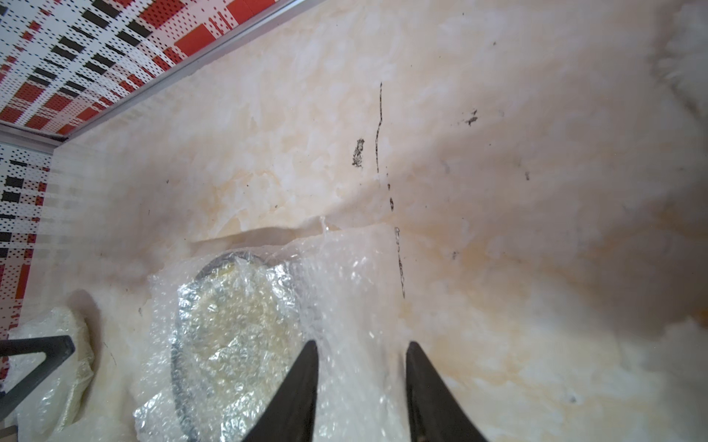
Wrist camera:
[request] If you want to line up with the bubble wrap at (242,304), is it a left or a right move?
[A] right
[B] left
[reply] B
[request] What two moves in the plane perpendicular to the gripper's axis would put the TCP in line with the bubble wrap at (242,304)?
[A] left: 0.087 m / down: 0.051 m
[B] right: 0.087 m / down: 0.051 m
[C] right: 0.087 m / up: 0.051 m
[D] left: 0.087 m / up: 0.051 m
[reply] A
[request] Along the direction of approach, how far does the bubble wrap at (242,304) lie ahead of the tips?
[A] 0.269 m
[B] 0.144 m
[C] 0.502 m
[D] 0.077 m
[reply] D
